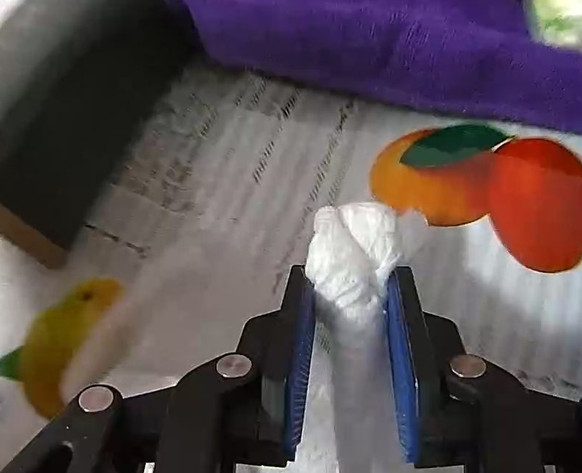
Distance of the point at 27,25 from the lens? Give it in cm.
approx. 15.3 centimetres

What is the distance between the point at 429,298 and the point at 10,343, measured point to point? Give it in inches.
approx. 6.8 inches

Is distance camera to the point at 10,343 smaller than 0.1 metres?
no

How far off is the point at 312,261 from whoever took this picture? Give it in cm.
approx. 12.0 centimetres

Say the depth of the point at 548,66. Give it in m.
approx. 0.126 metres

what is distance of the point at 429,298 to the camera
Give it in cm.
approx. 14.0 centimetres

